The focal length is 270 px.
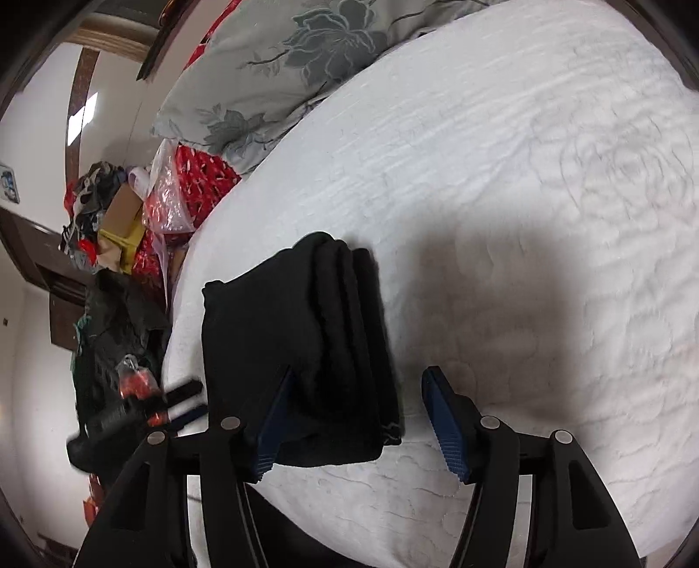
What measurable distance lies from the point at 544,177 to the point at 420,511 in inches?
7.19

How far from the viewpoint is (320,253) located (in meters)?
0.147

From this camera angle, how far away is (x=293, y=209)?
10.02 inches

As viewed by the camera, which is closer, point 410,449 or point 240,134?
point 410,449

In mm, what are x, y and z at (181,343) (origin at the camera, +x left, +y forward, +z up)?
(331, 429, -79)

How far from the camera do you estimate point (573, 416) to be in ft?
0.240

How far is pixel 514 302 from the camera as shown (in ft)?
0.342

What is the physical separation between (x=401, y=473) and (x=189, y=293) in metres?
0.527

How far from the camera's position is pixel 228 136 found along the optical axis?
1.342 feet

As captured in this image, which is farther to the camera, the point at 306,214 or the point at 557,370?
the point at 306,214

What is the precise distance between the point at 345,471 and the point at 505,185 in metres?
0.189

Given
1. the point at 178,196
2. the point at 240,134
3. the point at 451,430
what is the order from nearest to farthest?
the point at 451,430
the point at 240,134
the point at 178,196

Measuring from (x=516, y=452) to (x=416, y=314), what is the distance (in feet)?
0.290

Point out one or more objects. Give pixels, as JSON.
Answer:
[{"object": "pants", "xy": [306, 350]}, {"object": "grey floral pillow", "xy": [306, 66]}]

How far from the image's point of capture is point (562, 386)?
81 mm

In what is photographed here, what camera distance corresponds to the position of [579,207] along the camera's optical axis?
88 mm

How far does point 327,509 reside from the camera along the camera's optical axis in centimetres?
14.9

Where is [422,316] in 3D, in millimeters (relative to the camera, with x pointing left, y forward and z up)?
(-34, 134, -8)
